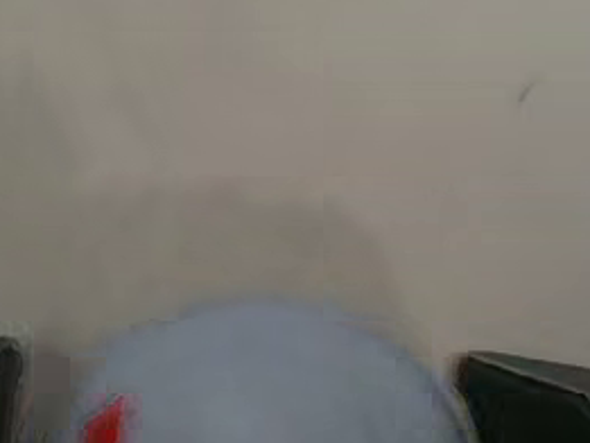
Prompt: What's the additional depth of the surface at (19, 75) compared with the surface at (220, 331) in mm?
Response: 32

Prompt: Estimate, in the real 3D scene, the distance from the surface at (19, 75) to the surface at (220, 331). (in mm)
Response: 56

Prompt: Can you tell how far the surface at (383, 267) is from the camera in mm?
Response: 125

Prompt: Distance of the surface at (75, 96) from the lens in mm?
Response: 127

Prompt: Tell me how far into the scene the surface at (346, 172) sits, measured from the camera. (in mm)
Response: 130

Prompt: quick q: the surface at (66, 32) under 200 mm from the cam? True or false?
Response: true

